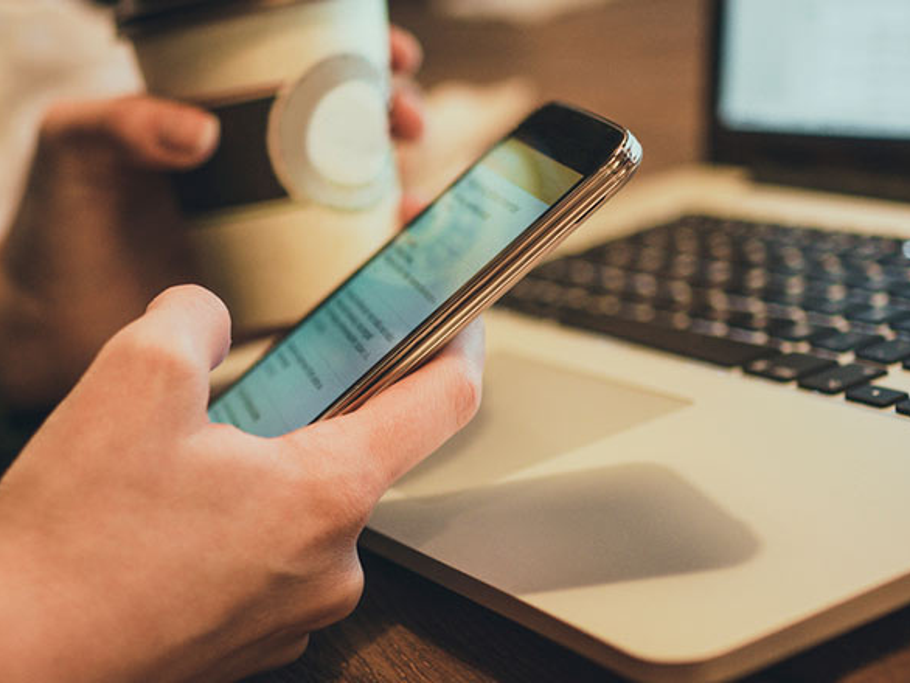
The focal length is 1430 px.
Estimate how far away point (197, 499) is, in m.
0.271
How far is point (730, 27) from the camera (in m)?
0.569
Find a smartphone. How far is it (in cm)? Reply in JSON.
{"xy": [435, 270], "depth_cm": 32.3}
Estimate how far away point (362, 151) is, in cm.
39.1
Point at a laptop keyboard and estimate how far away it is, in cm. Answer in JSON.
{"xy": [895, 314], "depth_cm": 39.1}
